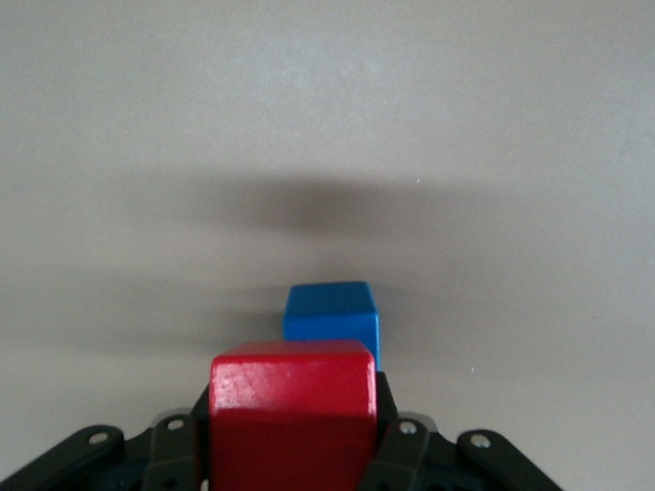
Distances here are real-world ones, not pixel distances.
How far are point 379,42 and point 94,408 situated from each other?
0.30 meters

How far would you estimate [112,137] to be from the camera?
0.730 feet

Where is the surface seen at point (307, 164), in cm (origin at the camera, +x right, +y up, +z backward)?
(-1.3, 4.8, -22.8)

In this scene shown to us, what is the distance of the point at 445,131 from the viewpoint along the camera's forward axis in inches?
8.84

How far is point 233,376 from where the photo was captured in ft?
0.40

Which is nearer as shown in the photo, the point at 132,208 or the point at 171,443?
the point at 171,443

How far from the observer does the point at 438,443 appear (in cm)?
11.3

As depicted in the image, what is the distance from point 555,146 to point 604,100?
3.5 cm

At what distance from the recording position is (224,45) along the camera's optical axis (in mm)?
211

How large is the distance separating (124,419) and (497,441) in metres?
0.26

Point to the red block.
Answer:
(292, 410)

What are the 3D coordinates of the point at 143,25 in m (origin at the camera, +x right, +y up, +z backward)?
(-0.099, 0.118, -0.208)

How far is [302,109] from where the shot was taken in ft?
0.72

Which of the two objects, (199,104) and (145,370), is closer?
(199,104)

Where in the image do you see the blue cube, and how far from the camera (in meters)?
[330,316], 0.204 meters

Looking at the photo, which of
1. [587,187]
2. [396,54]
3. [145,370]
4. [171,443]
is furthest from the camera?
[145,370]

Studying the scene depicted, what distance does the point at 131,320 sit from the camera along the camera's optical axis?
9.93 inches

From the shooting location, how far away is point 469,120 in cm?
22.3

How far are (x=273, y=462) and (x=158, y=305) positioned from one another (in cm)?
16.3
